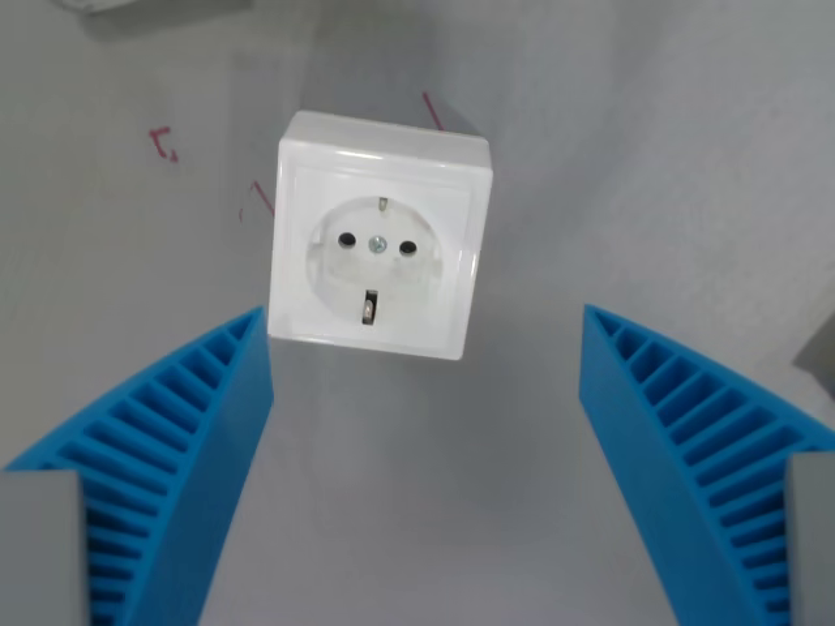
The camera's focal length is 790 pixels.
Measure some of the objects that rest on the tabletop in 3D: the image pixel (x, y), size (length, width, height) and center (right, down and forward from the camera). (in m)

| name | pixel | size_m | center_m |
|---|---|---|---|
| white power socket | [380, 227] | [0.061, 0.059, 0.049] | [-0.012, -0.027, 0.250] |

